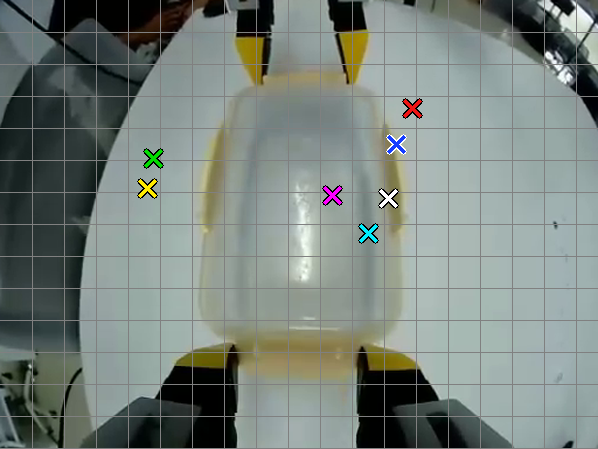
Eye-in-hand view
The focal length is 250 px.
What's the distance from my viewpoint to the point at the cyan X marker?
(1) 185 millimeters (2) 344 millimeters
1
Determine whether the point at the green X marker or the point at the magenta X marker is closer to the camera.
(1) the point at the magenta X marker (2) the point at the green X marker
1
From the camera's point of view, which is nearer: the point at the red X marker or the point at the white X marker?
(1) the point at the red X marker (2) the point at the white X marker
2
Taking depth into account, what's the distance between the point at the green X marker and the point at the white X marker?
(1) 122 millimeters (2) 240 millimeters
2
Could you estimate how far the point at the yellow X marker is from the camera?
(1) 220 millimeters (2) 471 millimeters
1
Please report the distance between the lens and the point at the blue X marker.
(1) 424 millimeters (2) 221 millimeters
2
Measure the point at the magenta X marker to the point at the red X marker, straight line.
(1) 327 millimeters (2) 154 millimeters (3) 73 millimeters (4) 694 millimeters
2
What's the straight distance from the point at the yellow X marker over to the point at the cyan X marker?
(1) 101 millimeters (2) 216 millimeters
2
